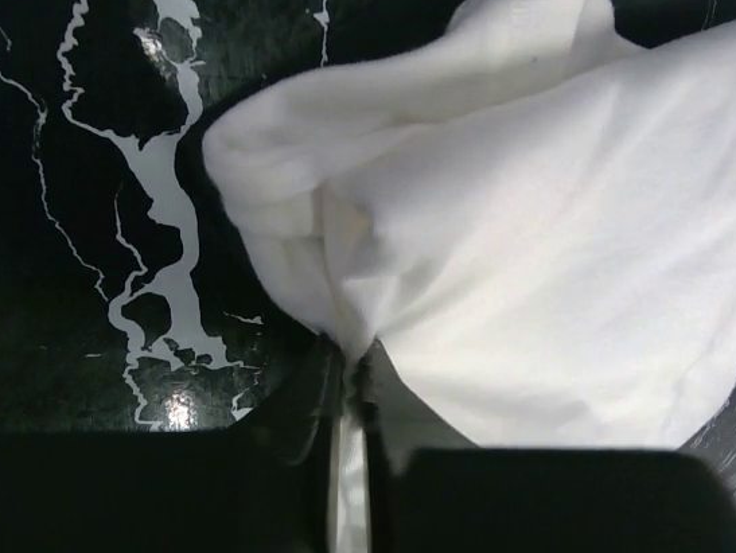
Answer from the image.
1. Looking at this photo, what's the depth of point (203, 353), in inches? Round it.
Approximately 5 inches.
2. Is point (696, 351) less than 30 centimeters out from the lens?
Yes.
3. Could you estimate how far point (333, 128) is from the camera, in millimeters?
Approximately 111 millimeters.
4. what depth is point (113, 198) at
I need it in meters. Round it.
Approximately 0.10 meters.
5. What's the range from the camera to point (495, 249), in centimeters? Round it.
Approximately 14 centimeters.
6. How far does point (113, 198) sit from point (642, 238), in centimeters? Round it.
Approximately 16 centimeters.
